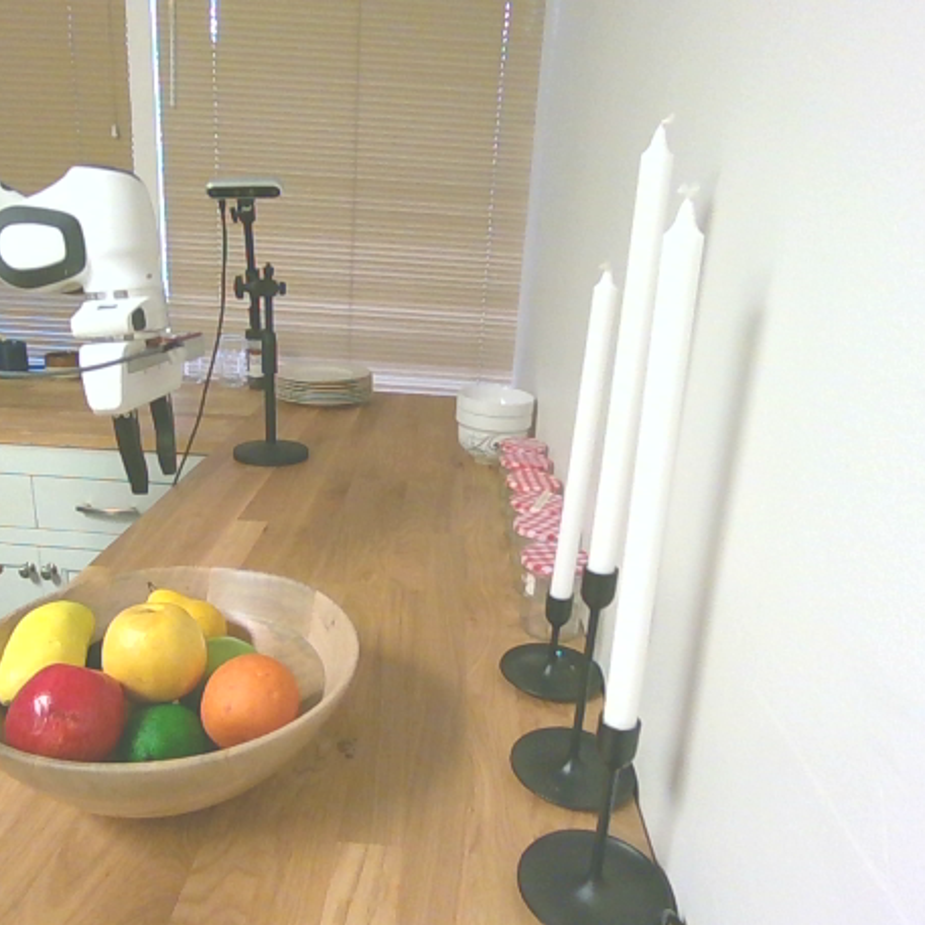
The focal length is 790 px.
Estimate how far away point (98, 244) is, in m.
0.82
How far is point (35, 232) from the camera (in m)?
0.81
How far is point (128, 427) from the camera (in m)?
0.86
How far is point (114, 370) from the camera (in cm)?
80.4
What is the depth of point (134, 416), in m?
0.86
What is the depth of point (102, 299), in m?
0.84
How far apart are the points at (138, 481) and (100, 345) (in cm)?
16.0
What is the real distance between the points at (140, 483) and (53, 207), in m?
0.30
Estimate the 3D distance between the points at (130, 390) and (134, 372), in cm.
2.5
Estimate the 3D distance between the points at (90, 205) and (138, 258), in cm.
6.8
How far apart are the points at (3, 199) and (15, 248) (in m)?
0.15
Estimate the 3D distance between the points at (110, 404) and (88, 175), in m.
0.24
